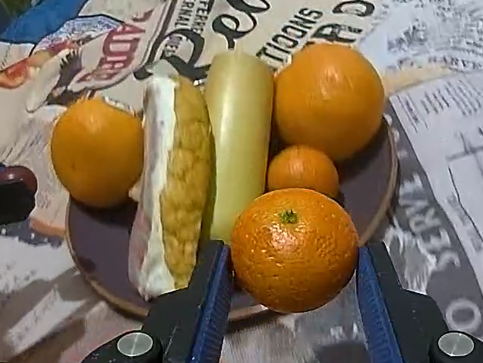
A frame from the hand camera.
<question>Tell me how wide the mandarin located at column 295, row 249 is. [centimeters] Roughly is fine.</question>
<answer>Around 3 centimeters</answer>
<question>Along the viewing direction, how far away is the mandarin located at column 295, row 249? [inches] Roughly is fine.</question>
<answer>Around 4 inches</answer>
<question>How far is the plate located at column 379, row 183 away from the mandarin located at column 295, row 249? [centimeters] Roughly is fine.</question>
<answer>Around 14 centimeters</answer>
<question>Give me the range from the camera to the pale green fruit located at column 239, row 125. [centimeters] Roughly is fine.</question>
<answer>Around 23 centimeters</answer>
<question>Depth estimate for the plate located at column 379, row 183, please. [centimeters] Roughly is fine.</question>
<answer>Around 24 centimeters</answer>
